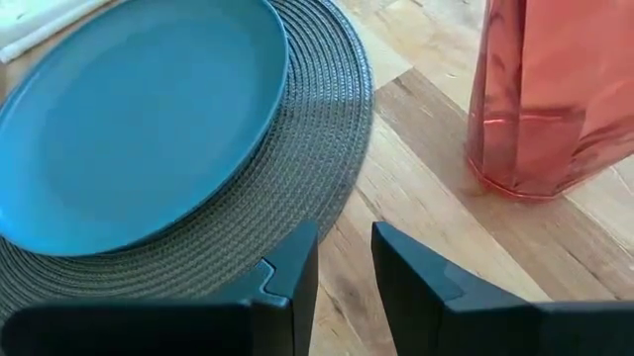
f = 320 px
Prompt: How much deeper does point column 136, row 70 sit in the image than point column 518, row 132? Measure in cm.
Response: 15.9

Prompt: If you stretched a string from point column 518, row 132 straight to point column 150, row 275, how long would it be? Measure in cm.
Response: 20.9

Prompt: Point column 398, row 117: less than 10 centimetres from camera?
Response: no

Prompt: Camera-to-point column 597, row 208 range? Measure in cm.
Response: 16.3

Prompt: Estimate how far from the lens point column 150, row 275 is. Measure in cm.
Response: 19.3

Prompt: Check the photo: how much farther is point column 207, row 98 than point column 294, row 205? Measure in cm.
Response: 5.8

